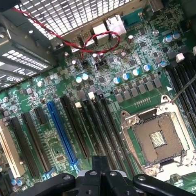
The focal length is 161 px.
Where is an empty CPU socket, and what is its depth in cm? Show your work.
Pixel: (156, 139)
Endpoints: (150, 119), (166, 160)
Size in the image = √((166 - 150)² + (160 - 119)²) = 44 px
True size ≈ 5.9 cm
Depth = focal length · true size / size in the image = 161 · 5.9 / 44 = 21.6 cm
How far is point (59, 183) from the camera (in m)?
0.093
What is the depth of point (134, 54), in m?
0.213
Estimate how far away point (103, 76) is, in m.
0.220
